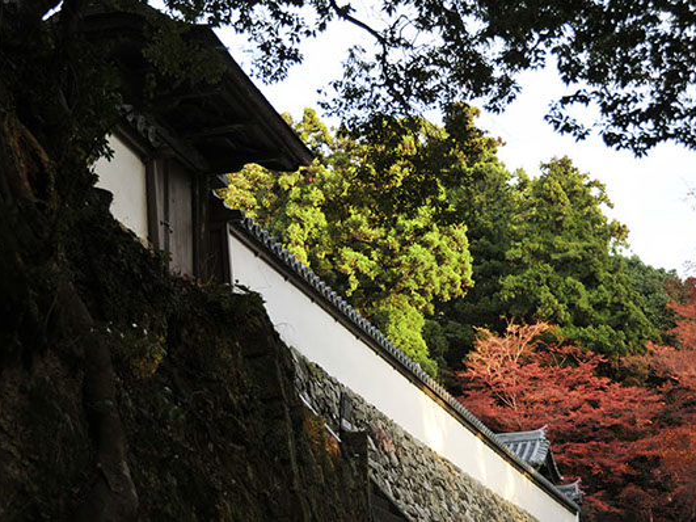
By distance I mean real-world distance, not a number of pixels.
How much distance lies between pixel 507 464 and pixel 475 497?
2.80 metres

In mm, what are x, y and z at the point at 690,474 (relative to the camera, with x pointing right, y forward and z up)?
(10093, 24305, -6284)

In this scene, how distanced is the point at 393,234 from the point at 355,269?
5.49 ft

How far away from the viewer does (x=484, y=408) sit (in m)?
26.7

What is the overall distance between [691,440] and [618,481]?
576 cm

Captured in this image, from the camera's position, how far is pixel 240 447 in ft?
17.2

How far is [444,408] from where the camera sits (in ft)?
51.7

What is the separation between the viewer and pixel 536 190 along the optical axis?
34.5 metres

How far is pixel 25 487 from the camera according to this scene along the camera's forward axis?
3.06m

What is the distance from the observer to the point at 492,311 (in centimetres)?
3167

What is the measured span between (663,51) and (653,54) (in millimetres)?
83

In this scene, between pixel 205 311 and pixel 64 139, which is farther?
pixel 205 311

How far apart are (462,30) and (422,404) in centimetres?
874

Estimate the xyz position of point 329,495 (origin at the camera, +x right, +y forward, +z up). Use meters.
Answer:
(-0.15, 6.94, -1.97)

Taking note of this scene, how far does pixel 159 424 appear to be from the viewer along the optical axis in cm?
433

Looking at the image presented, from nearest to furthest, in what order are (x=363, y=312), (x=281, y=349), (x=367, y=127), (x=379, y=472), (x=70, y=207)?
1. (x=70, y=207)
2. (x=281, y=349)
3. (x=367, y=127)
4. (x=379, y=472)
5. (x=363, y=312)

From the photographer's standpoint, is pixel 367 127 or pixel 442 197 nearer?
pixel 367 127

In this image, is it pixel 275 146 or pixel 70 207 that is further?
pixel 275 146

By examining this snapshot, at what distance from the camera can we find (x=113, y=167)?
744 cm

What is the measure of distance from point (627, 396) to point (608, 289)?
22.9 feet

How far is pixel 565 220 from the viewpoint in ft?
110

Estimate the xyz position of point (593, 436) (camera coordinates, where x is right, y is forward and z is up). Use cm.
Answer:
(833, 2799, -595)

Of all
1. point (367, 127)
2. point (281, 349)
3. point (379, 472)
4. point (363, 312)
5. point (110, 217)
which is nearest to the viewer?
point (110, 217)
